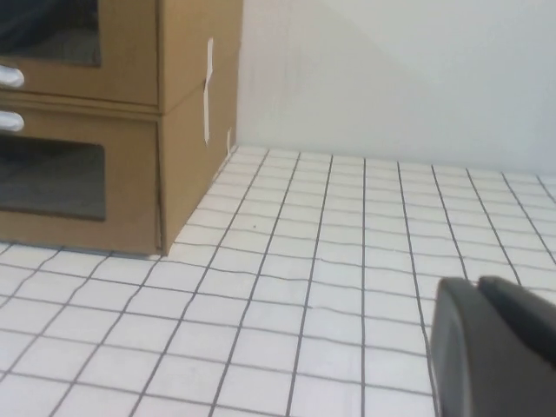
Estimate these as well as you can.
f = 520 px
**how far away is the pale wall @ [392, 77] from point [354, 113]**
roughly 6.8 centimetres

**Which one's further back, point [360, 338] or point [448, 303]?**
point [360, 338]

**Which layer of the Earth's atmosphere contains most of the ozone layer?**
The stratosphere contains most of the ozone layer.

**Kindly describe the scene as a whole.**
A white surface crossed by dark grid lines extends back to a plain, pale wall. A brown, box-like structure with dark panels and white handle-like pieces stands at the left. A dark grey object, possibly part of a gripper, is visible in the lower right corner.

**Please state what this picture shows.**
The picture shows a white surface marked with a grid of dark lines, with a brown box-like structure at the left and a pale wall behind.

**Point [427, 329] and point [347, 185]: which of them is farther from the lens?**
point [347, 185]

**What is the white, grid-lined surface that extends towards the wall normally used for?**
Walking or standing on

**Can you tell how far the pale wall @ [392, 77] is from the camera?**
roughly 69.4 centimetres

